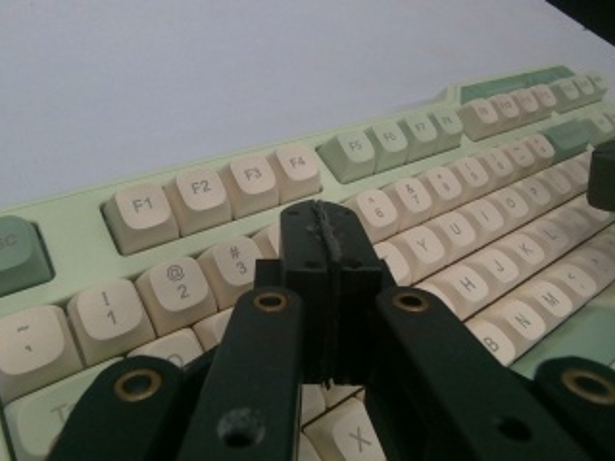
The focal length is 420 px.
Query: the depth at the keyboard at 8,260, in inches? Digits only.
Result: 3.8
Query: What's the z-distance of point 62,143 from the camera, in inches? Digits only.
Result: 6.8
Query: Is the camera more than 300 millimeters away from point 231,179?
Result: No
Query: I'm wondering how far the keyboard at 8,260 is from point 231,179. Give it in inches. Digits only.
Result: 2.6
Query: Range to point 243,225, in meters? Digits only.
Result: 0.136
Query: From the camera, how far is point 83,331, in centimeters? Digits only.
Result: 9.6
